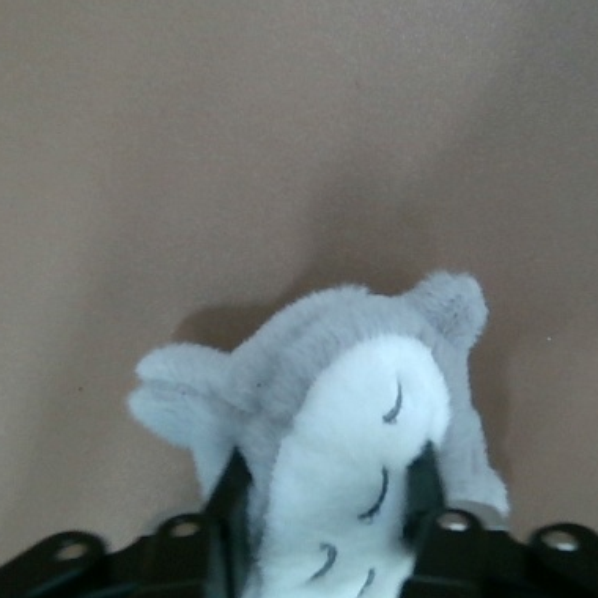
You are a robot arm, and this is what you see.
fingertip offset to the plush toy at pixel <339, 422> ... 0.3 cm to the right / 2.5 cm up / 2.6 cm back
